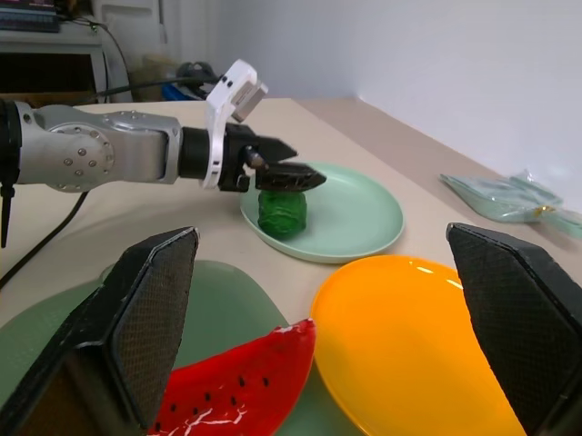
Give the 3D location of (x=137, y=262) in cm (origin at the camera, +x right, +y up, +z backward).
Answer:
(-3.0, -0.9, -7.1)

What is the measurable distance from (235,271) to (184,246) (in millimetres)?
256

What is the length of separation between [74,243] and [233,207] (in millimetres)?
167

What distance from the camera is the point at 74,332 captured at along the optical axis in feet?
0.18

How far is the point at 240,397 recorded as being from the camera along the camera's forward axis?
0.20m

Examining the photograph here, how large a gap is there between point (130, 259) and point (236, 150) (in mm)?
273

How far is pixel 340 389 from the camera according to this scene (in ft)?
0.81

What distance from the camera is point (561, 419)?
62 mm

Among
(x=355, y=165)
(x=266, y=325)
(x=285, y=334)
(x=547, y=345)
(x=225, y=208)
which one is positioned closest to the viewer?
(x=547, y=345)

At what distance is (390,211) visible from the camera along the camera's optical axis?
443 millimetres

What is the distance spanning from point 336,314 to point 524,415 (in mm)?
246

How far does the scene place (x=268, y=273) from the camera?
34.5 cm

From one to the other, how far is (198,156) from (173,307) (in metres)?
0.26

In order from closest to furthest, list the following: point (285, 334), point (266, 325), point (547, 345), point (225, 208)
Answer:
point (547, 345)
point (285, 334)
point (266, 325)
point (225, 208)

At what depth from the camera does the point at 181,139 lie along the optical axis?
12.50 inches

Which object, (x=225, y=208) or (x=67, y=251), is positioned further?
(x=225, y=208)

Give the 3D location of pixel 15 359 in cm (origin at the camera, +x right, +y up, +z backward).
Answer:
(-18.9, -9.9, -24.6)

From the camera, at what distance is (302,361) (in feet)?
0.70

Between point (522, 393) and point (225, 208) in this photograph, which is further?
point (225, 208)

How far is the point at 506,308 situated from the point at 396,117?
2.409 ft

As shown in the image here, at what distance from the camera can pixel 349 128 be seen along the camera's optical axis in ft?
2.29

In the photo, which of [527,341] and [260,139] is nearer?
[527,341]

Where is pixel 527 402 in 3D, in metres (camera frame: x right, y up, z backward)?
(0.046, -0.035, -0.068)
